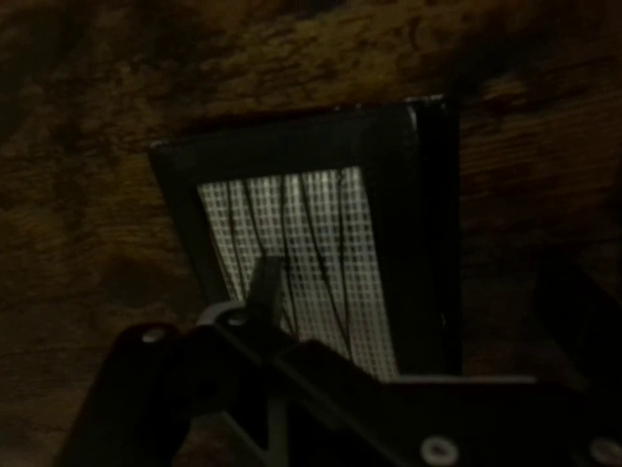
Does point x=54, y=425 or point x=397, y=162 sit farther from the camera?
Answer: point x=54, y=425
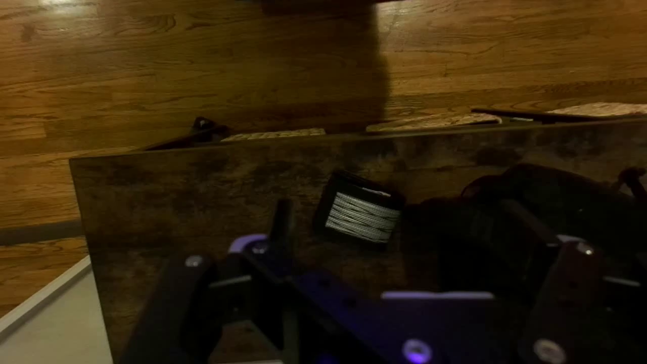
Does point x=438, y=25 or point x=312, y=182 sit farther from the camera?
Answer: point x=438, y=25
